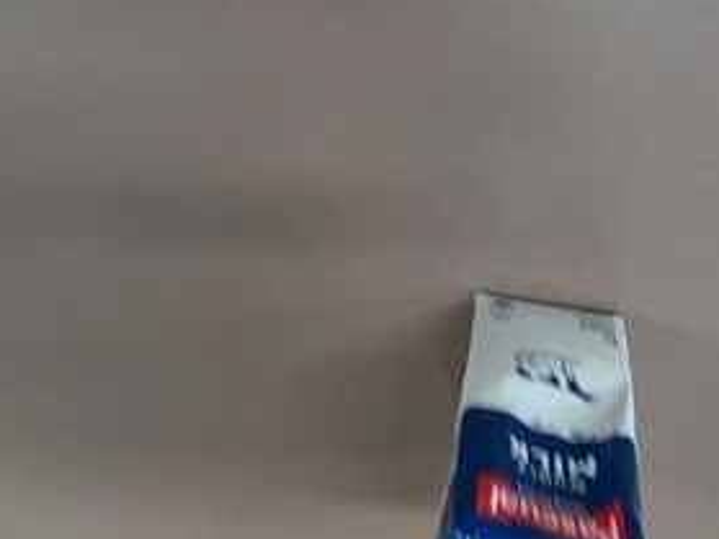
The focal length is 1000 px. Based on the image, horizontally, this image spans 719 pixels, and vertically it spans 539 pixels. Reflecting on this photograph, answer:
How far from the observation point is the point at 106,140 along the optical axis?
1.671 ft

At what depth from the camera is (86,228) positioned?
0.528m

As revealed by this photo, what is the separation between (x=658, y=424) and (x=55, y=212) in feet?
1.105

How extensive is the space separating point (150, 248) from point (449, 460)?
0.198 m

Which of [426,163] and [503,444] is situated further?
[426,163]

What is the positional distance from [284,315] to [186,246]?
63 mm

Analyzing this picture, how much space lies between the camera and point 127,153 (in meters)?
0.510

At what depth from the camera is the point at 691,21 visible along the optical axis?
17.73 inches

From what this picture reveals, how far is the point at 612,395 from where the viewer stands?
433 mm

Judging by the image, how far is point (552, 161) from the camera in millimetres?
482

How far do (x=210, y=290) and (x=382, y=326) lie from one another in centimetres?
9.4

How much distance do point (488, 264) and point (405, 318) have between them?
2.06 inches

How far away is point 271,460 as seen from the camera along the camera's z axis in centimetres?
56.5

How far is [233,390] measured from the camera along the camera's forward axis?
0.552 metres

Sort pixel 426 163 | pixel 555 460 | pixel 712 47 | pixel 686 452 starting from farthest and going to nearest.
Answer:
pixel 686 452
pixel 426 163
pixel 712 47
pixel 555 460

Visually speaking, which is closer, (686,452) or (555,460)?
(555,460)

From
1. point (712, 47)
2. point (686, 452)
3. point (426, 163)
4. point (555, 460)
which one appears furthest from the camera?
point (686, 452)

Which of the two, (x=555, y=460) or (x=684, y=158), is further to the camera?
(x=684, y=158)

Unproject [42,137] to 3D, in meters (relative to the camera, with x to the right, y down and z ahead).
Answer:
(-0.163, -0.068, 0.513)

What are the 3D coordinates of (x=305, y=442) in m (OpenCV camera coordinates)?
(-0.030, 0.096, 0.557)

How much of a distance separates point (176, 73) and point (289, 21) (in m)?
0.063

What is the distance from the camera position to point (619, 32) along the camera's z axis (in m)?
0.457

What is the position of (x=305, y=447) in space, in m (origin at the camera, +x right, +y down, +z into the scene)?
(-0.030, 0.099, 0.559)
